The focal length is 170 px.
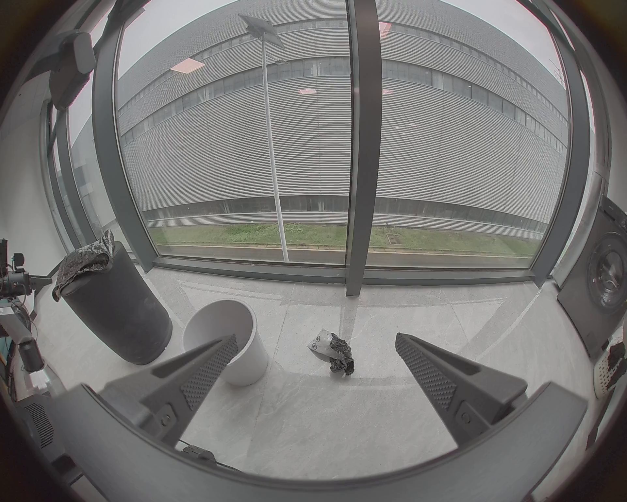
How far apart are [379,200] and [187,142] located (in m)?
0.92

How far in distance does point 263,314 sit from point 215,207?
1.898 feet

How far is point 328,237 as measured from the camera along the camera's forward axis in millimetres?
798

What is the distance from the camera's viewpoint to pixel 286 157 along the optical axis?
2.031 ft

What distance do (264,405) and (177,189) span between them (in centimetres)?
105.5

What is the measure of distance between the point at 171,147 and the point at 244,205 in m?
0.52

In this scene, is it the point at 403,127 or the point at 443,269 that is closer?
the point at 403,127

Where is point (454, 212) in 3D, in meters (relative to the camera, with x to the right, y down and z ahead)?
(0.657, -0.181, 0.638)

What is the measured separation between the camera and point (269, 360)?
0.54m

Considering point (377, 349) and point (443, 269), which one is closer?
point (377, 349)

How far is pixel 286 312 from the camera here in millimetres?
714

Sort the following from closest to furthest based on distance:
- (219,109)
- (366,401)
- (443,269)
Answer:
(366,401)
(219,109)
(443,269)

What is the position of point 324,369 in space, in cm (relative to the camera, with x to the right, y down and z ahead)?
(3.7, 40.5, 51.1)

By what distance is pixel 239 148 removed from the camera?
611mm

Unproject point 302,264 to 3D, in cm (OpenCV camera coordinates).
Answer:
(-5.9, 6.9, 89.8)

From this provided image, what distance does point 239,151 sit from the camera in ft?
2.03

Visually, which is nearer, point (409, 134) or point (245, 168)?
point (409, 134)

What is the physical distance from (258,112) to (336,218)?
1.781 ft

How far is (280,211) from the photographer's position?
2.472 feet

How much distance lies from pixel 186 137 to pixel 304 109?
22.18 inches

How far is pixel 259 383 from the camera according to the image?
0.47m

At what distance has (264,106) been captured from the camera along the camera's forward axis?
1.680 feet

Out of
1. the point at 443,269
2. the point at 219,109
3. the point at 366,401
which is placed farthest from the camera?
the point at 443,269
